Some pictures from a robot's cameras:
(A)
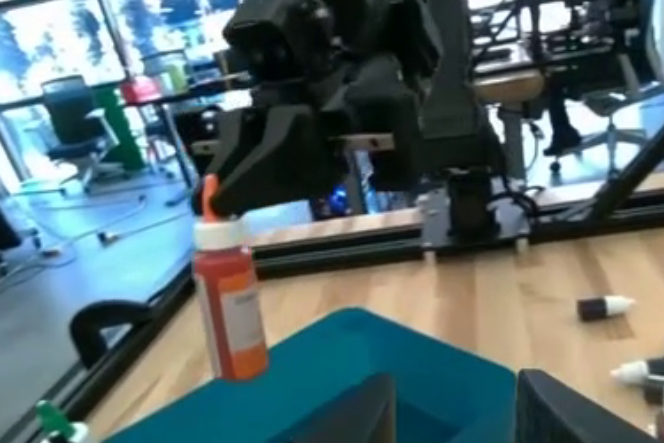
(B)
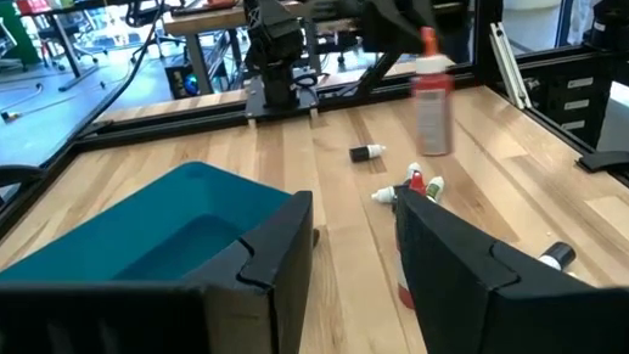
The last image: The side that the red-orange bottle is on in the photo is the right.
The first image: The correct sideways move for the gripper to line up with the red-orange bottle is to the left.
